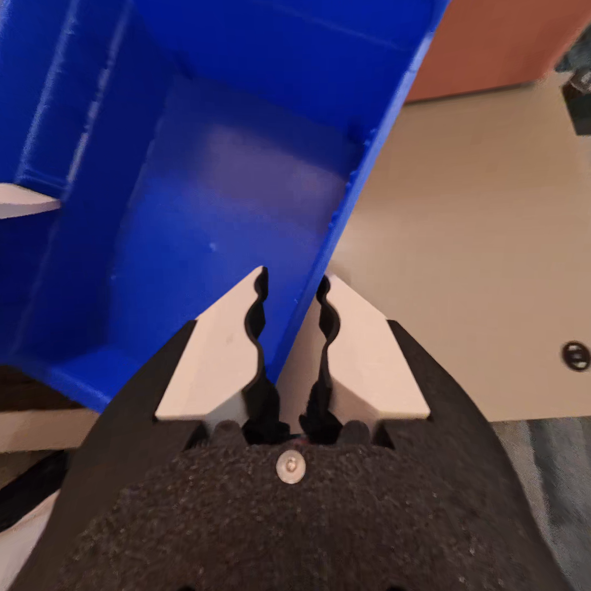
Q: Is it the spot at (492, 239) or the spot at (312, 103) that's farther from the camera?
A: The spot at (492, 239)
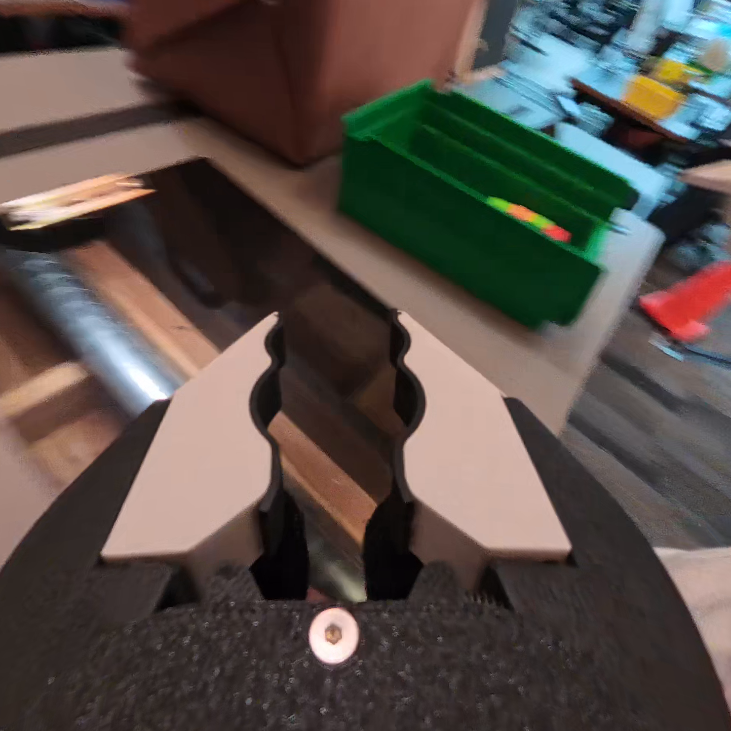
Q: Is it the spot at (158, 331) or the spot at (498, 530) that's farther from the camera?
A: The spot at (158, 331)
